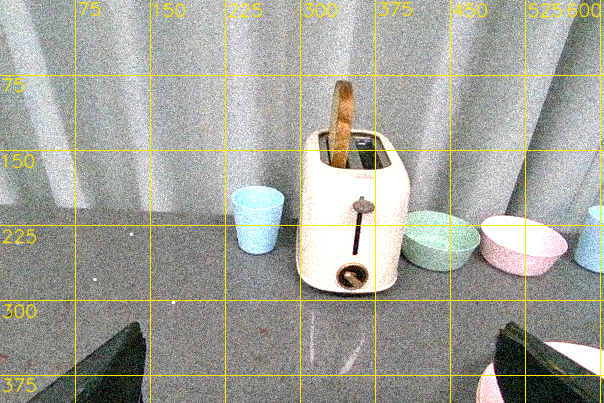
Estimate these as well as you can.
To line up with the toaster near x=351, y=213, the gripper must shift right.
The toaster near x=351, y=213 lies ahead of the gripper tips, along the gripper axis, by 0.370 metres.
